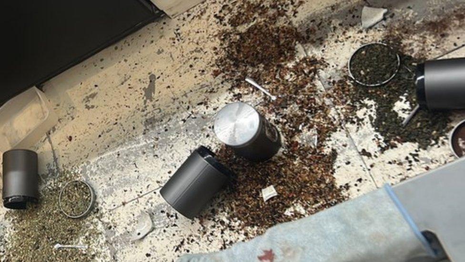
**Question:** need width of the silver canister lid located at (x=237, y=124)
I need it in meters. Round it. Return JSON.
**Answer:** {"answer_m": 0.07}

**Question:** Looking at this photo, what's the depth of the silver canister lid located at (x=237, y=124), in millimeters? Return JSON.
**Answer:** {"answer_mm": 1129}

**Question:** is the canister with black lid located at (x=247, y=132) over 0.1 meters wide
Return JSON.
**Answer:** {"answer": false}

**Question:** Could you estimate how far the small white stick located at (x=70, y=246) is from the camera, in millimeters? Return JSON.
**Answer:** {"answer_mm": 1302}

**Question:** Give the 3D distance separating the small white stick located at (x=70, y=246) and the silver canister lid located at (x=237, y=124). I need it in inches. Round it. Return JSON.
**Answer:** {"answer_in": 16}

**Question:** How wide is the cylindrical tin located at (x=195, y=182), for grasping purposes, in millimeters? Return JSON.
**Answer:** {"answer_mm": 70}

